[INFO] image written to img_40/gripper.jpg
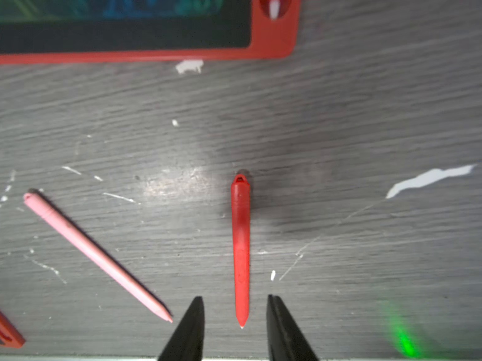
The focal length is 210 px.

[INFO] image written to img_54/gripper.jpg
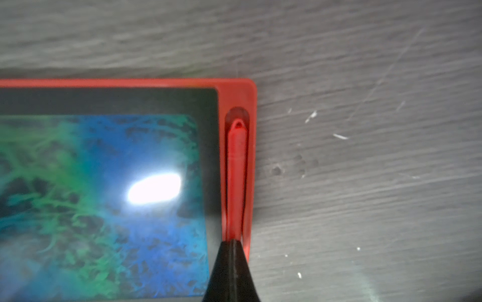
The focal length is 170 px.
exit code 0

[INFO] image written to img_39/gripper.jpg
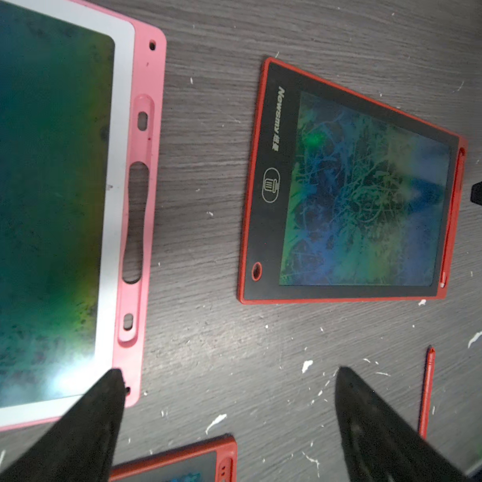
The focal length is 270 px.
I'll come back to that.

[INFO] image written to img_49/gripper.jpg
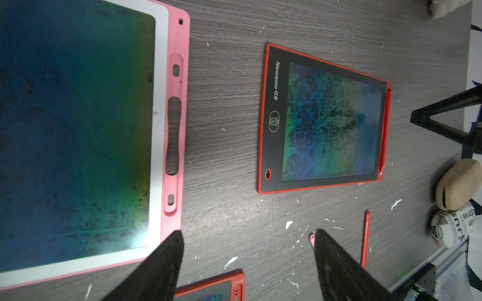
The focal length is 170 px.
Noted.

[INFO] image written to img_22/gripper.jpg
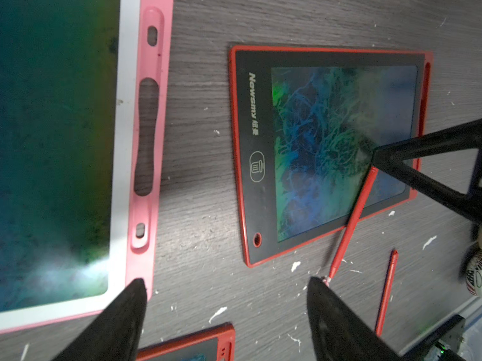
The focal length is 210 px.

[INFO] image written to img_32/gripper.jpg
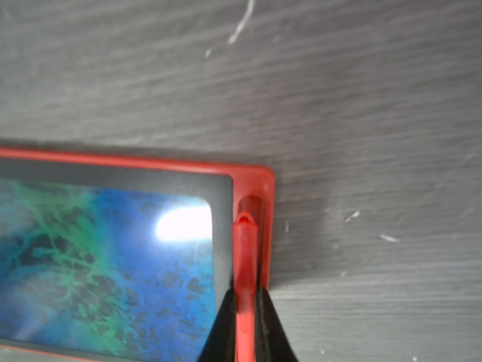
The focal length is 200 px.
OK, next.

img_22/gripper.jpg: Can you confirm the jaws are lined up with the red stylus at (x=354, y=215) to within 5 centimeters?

No.

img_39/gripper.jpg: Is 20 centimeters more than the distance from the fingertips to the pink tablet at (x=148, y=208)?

Yes.

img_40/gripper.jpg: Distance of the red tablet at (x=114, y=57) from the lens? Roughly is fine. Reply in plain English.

The distance from the camera to the red tablet at (x=114, y=57) is 8 centimeters.

